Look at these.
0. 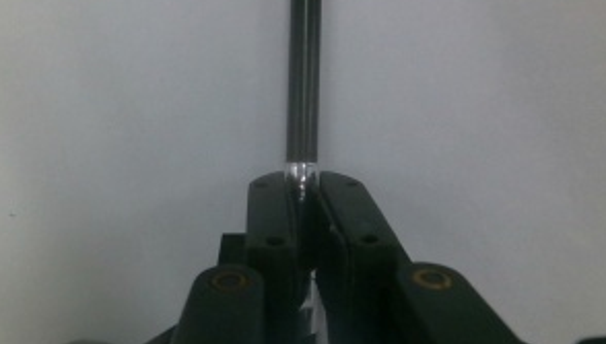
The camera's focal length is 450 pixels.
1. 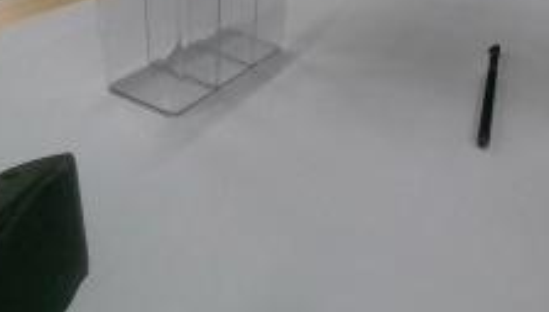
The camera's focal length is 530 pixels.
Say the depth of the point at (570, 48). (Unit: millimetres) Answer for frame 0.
~111 millimetres
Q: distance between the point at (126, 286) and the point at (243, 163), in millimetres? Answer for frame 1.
~96 millimetres
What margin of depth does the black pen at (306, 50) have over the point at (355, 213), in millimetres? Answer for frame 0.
~29 millimetres
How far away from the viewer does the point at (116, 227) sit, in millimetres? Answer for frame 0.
~109 millimetres
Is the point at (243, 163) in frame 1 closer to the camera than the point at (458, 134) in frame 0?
No
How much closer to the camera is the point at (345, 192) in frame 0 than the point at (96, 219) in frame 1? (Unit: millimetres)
161 millimetres
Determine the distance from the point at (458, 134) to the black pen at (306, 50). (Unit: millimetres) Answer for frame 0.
~42 millimetres
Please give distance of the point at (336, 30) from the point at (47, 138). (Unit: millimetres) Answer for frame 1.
~249 millimetres
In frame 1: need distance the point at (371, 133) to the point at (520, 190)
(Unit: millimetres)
~89 millimetres
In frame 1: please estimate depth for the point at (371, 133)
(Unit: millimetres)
~321 millimetres
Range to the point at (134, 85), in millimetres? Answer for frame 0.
~111 millimetres
